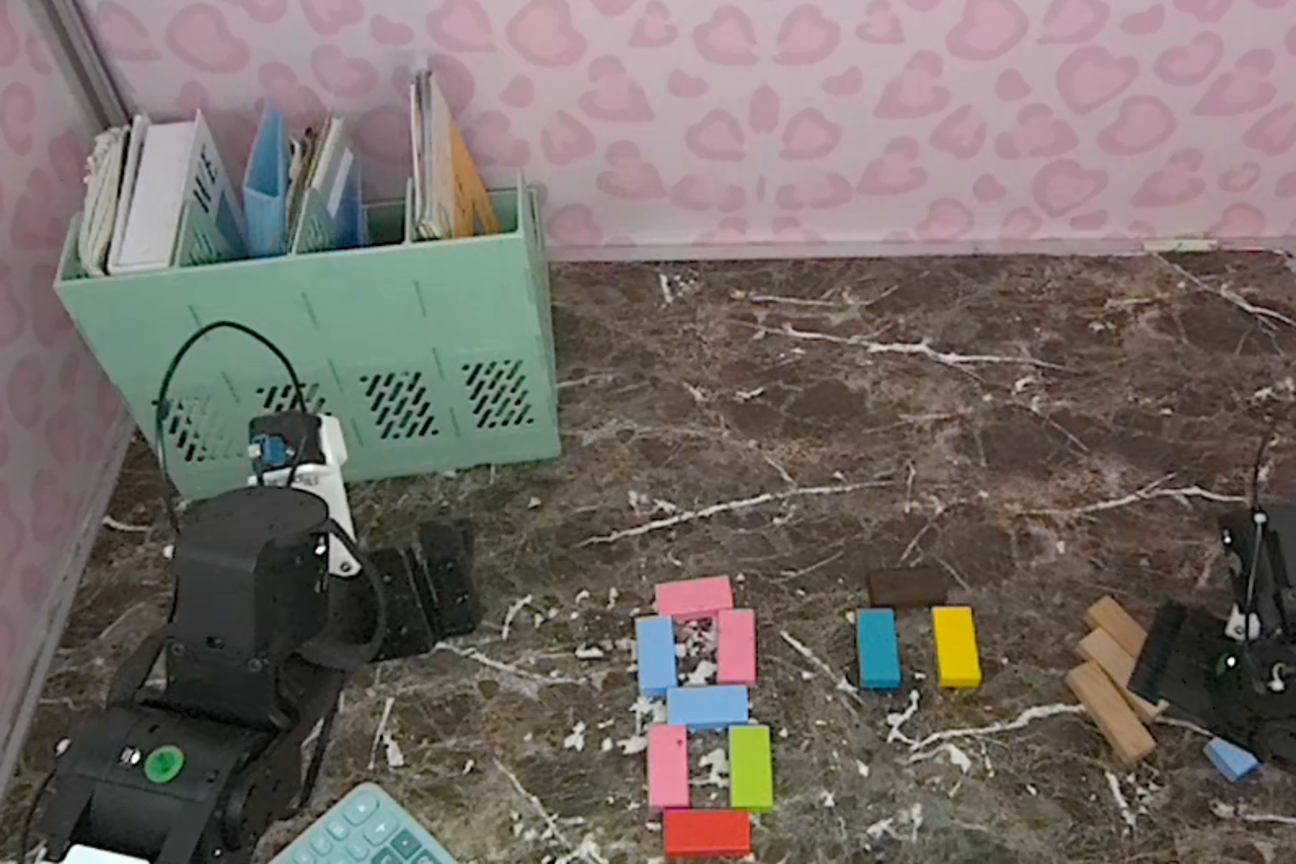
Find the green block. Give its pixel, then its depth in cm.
(750, 750), 90.3 cm
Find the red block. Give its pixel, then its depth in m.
(696, 832), 0.867 m
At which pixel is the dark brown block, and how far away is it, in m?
(890, 584), 0.993 m
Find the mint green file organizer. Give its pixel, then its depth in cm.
(432, 351), 95.4 cm
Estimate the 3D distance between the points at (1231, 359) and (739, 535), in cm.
50.7
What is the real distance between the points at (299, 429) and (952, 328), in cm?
71.0
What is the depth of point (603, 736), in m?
0.920
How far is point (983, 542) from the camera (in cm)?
102.4
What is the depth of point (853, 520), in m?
1.037
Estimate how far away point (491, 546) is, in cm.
102.5
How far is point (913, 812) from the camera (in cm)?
88.1
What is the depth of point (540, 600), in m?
0.993
